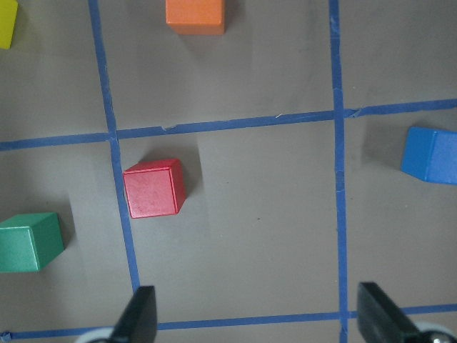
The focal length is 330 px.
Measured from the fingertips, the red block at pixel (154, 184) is 19 centimetres away.
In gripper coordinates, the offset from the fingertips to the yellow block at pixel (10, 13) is 23 centimetres left, 20 centimetres up and 19 centimetres forward.
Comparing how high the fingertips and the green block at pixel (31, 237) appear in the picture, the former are lower.
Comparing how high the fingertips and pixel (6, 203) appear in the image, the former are lower.
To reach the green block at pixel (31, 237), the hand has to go left.
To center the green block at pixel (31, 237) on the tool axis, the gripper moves 22 centimetres left and 3 centimetres down.
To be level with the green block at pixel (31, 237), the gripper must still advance 17 centimetres.
